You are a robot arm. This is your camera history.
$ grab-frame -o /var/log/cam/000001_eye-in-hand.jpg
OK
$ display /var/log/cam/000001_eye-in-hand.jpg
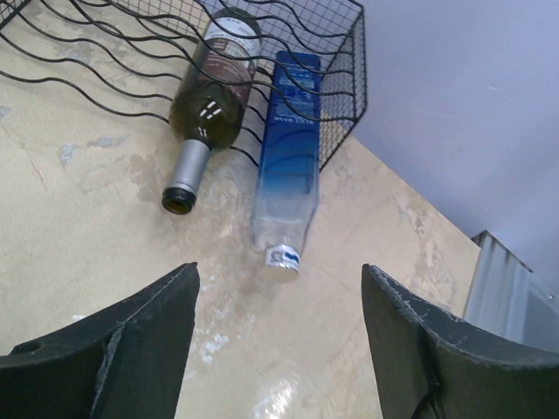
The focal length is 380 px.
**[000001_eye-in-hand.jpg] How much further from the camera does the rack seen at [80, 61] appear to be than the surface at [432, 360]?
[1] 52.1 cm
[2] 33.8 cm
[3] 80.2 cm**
[2]

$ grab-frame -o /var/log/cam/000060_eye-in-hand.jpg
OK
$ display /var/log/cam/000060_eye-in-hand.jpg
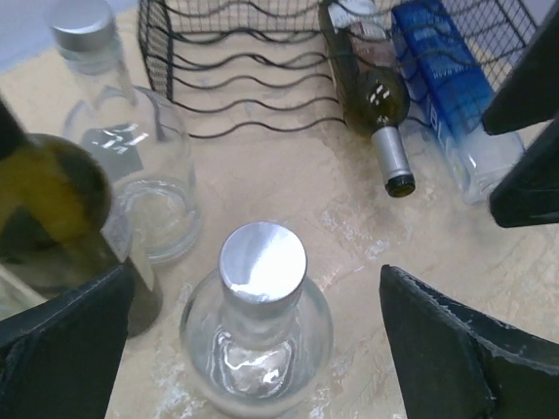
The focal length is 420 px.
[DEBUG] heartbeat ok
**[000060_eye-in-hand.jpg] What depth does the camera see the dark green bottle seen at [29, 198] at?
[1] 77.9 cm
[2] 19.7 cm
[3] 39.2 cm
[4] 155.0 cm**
[2]

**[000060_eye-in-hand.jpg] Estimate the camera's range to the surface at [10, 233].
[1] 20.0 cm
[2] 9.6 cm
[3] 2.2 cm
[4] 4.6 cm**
[1]

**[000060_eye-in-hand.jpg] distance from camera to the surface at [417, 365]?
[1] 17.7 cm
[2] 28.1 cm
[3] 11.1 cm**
[3]

